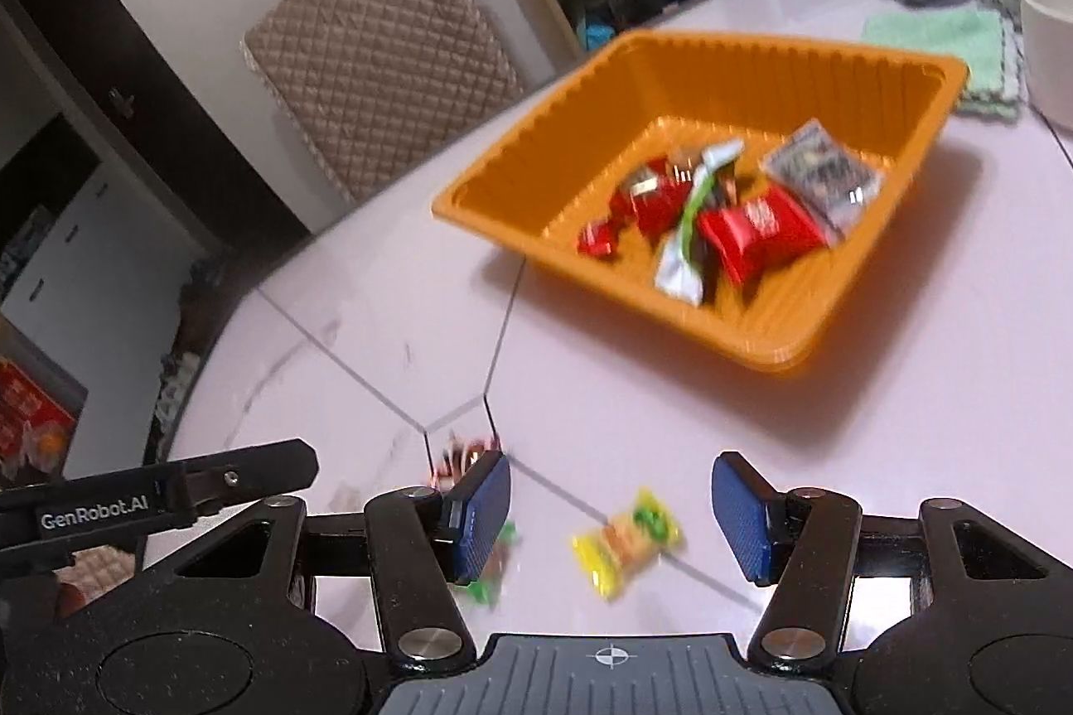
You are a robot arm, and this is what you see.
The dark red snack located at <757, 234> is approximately 38 mm in width.
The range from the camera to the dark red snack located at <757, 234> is 312 mm.
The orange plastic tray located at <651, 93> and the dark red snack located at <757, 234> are 202 mm apart.
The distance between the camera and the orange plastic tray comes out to 460 mm.
